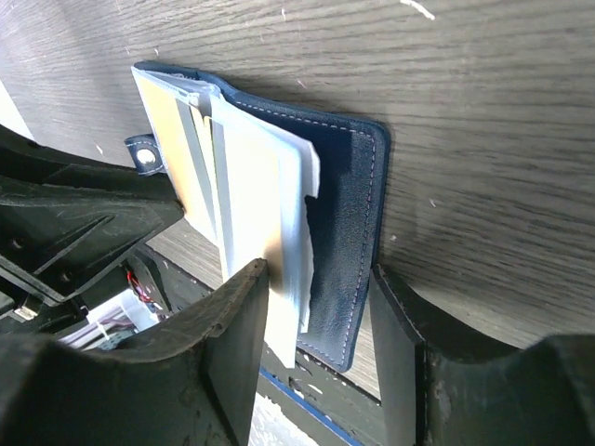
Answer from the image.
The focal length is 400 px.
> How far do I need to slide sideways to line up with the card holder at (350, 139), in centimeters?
Maybe 1.0 centimeters right.
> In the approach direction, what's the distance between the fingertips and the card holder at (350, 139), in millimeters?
16 millimeters or so.
